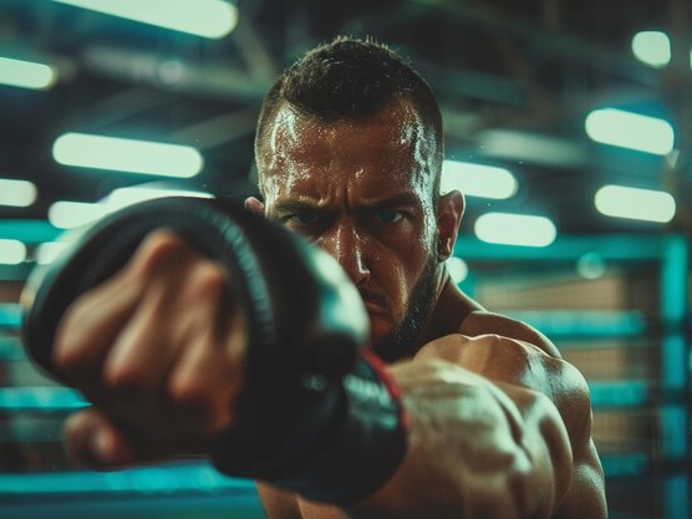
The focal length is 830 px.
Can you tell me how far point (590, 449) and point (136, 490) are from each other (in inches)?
108

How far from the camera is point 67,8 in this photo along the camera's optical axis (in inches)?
233

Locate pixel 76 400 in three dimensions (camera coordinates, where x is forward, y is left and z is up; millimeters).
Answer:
(3708, 1196, -624)

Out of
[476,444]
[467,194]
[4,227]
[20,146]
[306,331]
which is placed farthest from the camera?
[20,146]

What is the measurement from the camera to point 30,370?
8.95 m

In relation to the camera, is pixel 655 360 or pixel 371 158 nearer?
pixel 371 158

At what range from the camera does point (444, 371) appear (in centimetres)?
97

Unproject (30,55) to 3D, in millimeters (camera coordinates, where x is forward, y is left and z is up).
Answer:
(4851, 1831, 1185)

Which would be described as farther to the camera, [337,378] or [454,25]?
[454,25]

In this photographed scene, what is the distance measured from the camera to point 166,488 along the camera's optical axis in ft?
12.4

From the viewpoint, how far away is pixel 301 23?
677cm

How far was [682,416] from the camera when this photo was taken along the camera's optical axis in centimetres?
397

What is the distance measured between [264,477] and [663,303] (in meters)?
3.75

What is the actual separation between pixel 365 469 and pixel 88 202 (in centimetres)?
1006

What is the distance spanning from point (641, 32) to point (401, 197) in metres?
4.92

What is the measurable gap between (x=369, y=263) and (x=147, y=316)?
0.88 meters

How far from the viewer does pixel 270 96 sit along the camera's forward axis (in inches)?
70.4

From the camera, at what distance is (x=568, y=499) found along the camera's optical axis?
4.40 ft

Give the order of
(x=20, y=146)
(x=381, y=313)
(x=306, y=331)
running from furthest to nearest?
(x=20, y=146) → (x=381, y=313) → (x=306, y=331)

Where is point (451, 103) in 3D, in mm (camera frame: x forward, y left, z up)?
(7549, -953, 1410)

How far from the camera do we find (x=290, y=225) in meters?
1.55

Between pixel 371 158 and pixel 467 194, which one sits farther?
pixel 467 194

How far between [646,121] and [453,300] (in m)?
5.55
